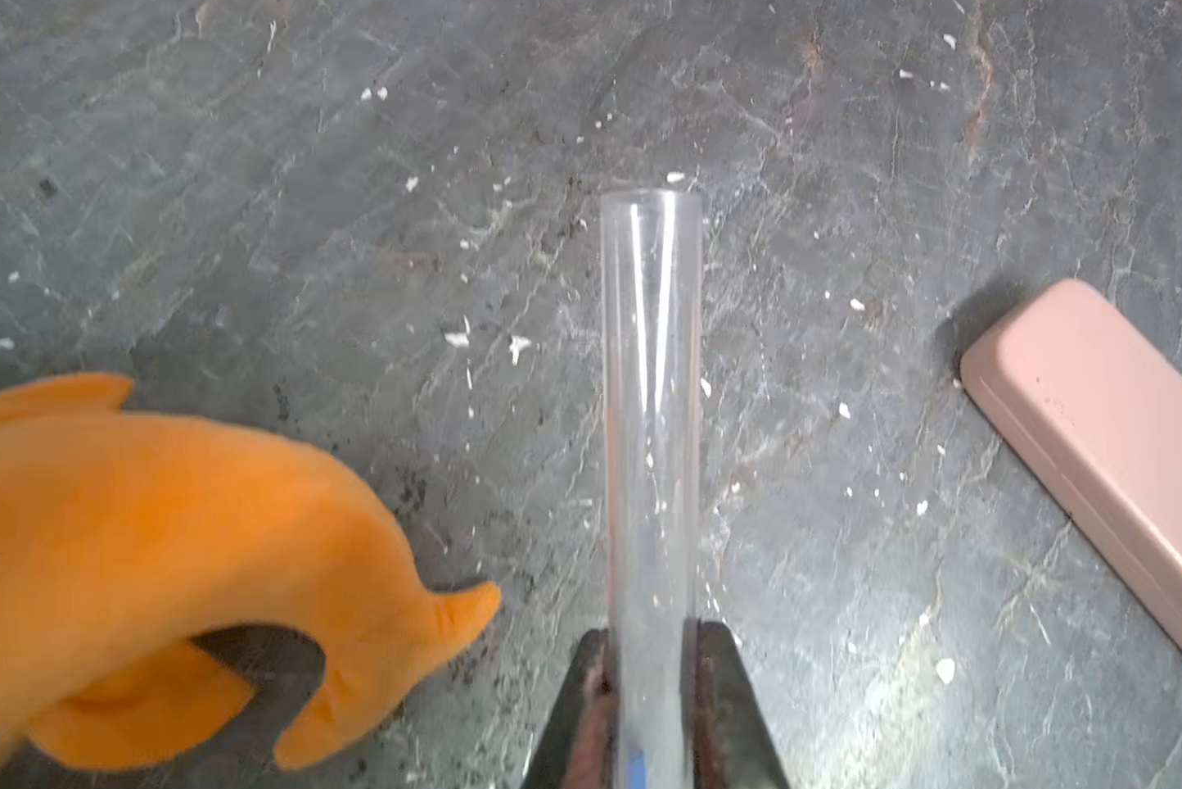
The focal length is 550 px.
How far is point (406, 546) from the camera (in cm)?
18.4
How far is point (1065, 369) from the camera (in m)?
0.228
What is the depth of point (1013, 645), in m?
0.214
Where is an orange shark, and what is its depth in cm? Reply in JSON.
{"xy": [126, 547], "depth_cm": 13.9}
